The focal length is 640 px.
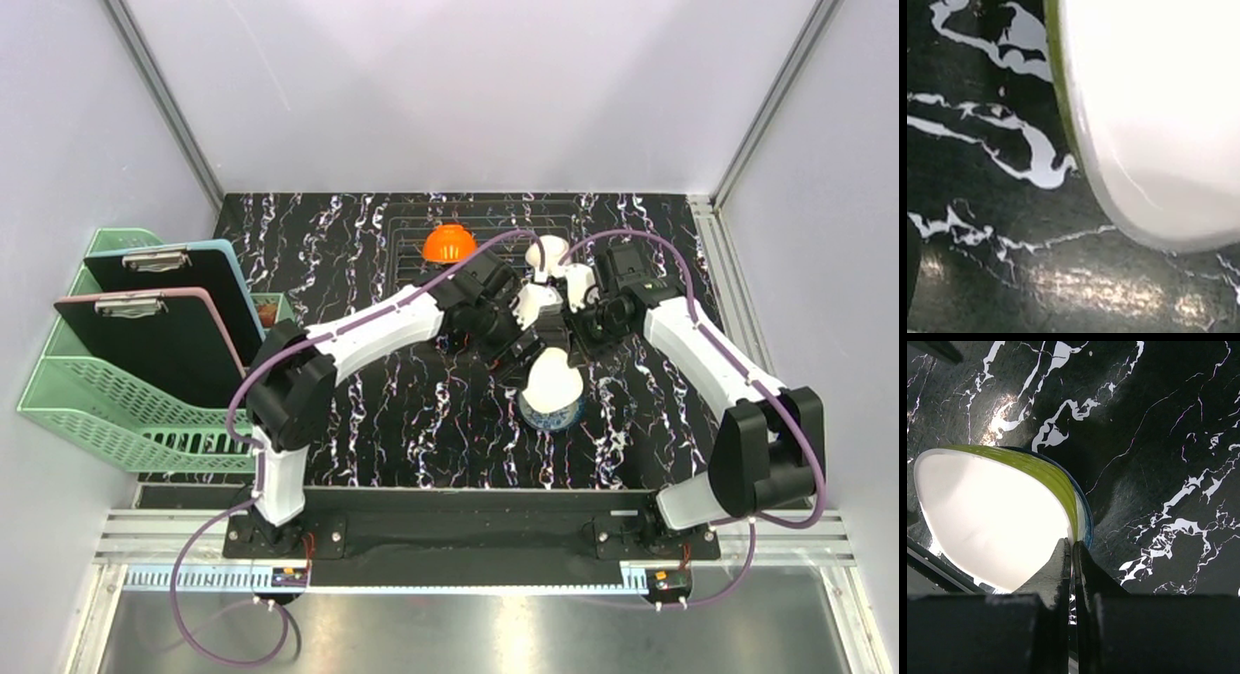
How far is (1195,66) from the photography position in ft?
0.554

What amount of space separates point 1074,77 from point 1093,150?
0.060 ft

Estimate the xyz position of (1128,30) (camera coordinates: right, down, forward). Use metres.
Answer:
(0.014, -0.034, 0.158)

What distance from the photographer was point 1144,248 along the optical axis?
258 mm

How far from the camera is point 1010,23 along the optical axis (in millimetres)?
230

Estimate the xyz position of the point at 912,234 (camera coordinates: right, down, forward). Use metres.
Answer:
(-0.035, 0.015, 0.142)

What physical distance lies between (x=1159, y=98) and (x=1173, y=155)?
0.016m

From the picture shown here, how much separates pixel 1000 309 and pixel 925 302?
0.093 feet

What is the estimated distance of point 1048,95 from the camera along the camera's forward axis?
23.8 centimetres

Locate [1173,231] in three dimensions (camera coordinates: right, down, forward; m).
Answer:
(0.024, 0.015, 0.150)

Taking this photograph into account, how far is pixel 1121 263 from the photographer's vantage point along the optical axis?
0.257 metres

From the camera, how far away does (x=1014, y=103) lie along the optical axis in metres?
0.236

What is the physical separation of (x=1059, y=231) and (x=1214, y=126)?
0.319 feet

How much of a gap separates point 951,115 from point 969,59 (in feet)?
0.069

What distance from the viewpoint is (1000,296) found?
250mm

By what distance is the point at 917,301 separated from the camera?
24.4 cm

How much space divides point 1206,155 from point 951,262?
0.386 ft

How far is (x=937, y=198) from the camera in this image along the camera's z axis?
237 millimetres
